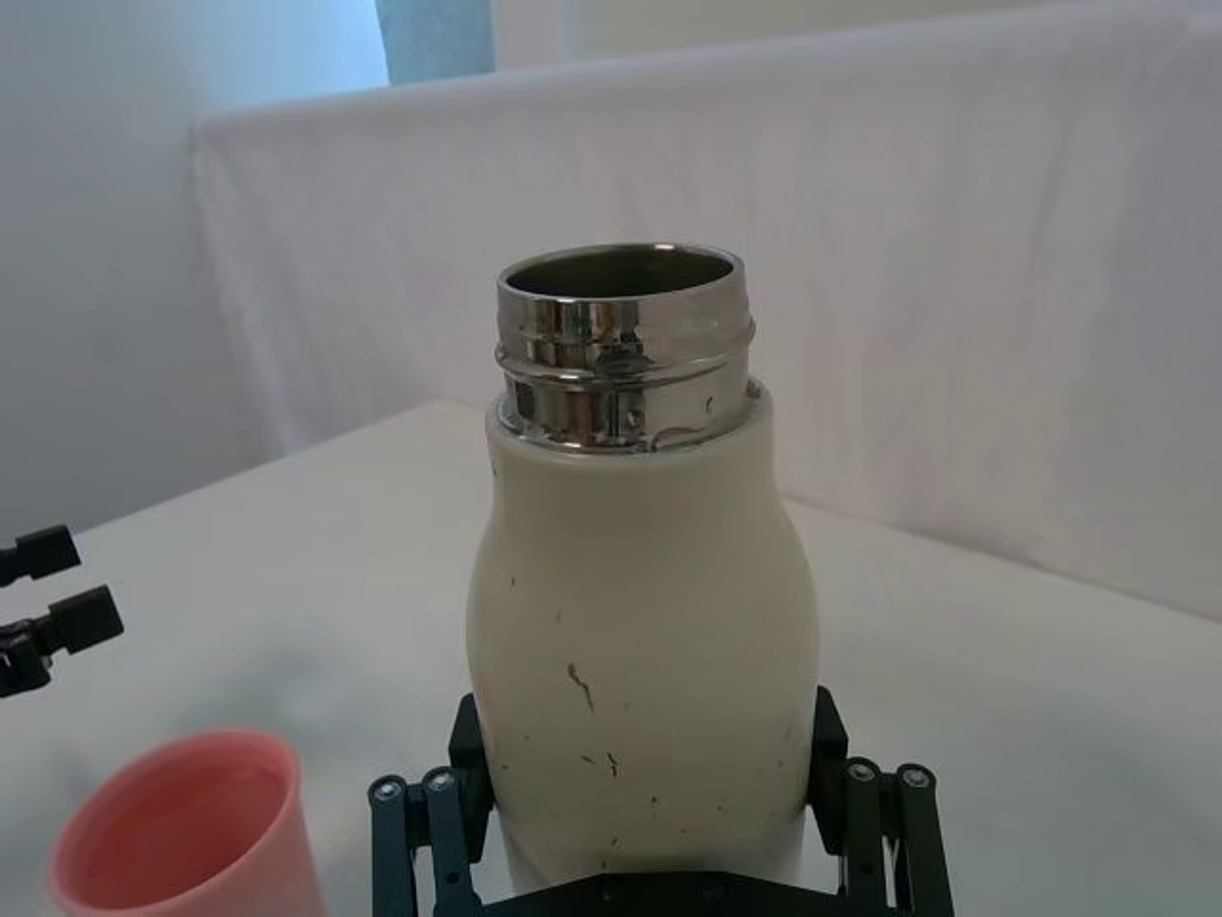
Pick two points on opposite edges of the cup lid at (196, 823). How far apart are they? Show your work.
Real span ≈ 6.8 cm
Edge pixels: (67, 823), (304, 823)
Apparent span = 304 − 67 = 237 px
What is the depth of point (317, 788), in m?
0.337
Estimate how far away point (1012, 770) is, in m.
0.322
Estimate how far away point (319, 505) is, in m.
0.603
